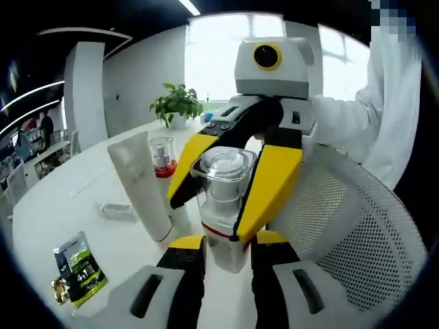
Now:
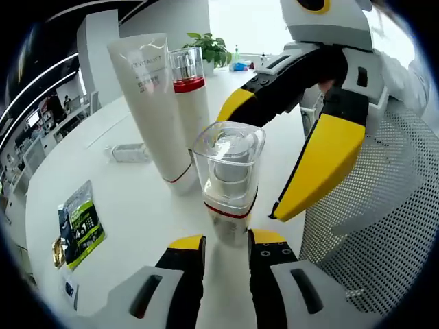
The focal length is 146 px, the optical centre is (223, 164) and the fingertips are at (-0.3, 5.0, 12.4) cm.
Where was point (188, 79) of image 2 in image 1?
[165, 167]
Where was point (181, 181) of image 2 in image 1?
[166, 241]
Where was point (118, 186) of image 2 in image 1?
[111, 240]
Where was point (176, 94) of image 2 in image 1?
[157, 177]
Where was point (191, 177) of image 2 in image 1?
[173, 238]
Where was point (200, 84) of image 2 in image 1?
[174, 170]
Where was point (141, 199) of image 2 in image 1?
[134, 253]
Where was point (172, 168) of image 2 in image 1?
[158, 229]
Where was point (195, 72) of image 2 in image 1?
[170, 160]
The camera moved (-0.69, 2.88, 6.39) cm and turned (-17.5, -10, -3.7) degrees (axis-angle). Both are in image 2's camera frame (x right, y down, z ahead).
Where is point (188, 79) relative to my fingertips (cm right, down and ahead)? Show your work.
In image 1: (165, 167)
Lens distortion: too large to triangulate
Depth ≈ 13.0 cm
Right of the camera ≈ -3.6 cm
Down from the camera ≈ -8.8 cm
From the fingertips = (right, down, depth) - fingertips = (-3.6, -8.8, 13.0) - (-0.3, 5.0, 12.4) = (-3.3, -13.8, 0.6) cm
Between the fingers? no
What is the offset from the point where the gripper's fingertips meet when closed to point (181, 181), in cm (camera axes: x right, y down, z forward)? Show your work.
In image 1: (166, 241)
Lens distortion: too large to triangulate
Depth ≈ 16.8 cm
Right of the camera = (x - centre x) * depth / focal length = (181 - 223) * 16.8 / 146 = -4.8 cm
Down from the camera = (y - centre y) * depth / focal length = (181 - 164) * 16.8 / 146 = 2.0 cm
From the fingertips = (right, down, depth) - fingertips = (-4.8, 2.0, 16.8) - (-0.3, 5.0, 12.4) = (-4.5, -3.0, 4.4) cm
Between the fingers? no
